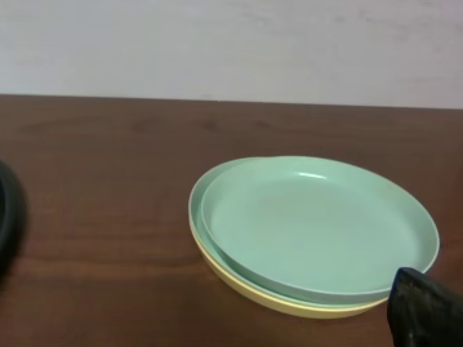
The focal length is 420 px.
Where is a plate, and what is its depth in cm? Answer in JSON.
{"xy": [316, 227], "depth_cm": 38.0}
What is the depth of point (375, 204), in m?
0.398
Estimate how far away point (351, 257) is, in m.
0.350
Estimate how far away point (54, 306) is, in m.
0.296
